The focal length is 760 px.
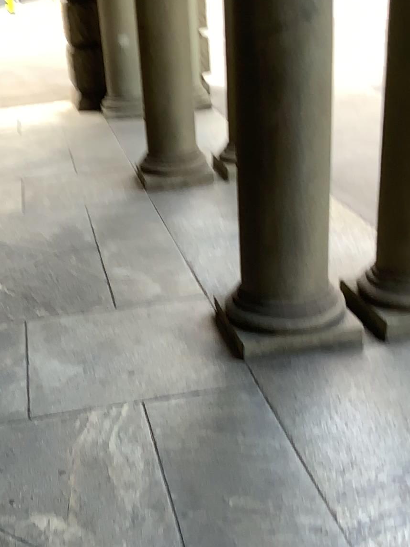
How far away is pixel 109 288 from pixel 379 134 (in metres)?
1.60

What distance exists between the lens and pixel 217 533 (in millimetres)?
2393

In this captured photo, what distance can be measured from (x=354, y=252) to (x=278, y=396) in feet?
3.49

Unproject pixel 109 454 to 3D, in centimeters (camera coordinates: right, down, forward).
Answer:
(-35, 68, 280)

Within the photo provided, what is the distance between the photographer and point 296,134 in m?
3.34

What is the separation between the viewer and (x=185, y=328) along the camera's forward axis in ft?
12.1

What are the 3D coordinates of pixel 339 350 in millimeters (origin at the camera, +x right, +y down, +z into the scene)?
(596, 341, 3413)

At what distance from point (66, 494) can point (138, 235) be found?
2.48 metres

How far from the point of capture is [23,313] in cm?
392

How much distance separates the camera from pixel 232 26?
124 inches

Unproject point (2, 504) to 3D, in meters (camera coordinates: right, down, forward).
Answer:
(-0.70, 0.80, 2.56)

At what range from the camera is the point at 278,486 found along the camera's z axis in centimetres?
259

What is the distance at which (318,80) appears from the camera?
3.31 meters

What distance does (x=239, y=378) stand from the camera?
3230 mm

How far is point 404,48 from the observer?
3326 mm
